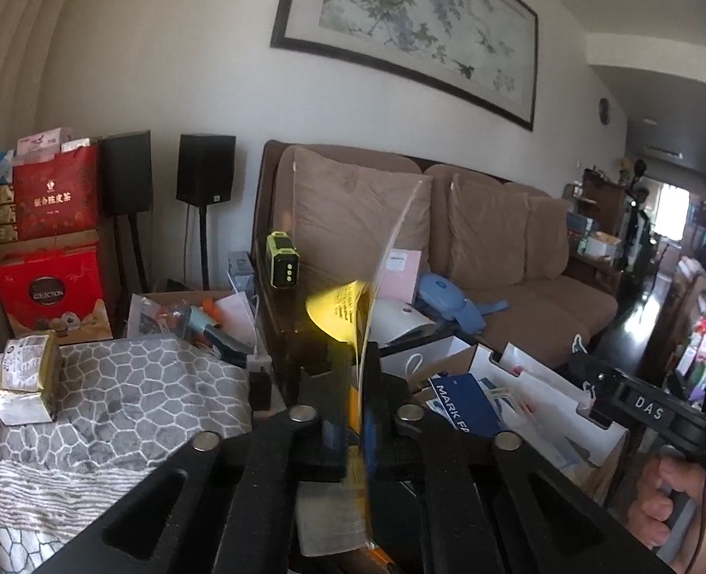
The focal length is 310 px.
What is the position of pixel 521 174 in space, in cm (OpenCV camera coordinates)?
(110.3, -72.3, 173.8)

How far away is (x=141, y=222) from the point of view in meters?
0.860

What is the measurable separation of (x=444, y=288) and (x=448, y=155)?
0.847 m

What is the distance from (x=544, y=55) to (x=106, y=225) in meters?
2.666

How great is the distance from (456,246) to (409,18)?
1.104m

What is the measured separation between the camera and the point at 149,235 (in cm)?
91.8

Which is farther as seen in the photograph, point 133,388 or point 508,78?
point 508,78

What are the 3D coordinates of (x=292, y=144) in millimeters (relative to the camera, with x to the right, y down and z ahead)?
(-222, -518, 1050)

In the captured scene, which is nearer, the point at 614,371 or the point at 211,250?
the point at 614,371

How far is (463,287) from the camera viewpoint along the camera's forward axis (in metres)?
1.268

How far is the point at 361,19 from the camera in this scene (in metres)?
0.958

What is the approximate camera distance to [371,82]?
1.112m

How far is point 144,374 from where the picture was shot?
33.2cm

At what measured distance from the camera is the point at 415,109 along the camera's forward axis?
1.250 m

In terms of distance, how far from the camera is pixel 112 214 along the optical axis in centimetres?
65.7

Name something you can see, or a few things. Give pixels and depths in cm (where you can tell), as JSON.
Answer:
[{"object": "thin yellow booklet", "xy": [336, 311]}, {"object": "gold-wrapped packet", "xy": [28, 381]}, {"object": "grey patterned cloth", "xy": [103, 401], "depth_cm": 26.8}]

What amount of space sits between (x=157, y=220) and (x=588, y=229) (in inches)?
113.73

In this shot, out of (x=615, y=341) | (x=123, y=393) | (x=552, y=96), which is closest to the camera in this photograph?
(x=123, y=393)
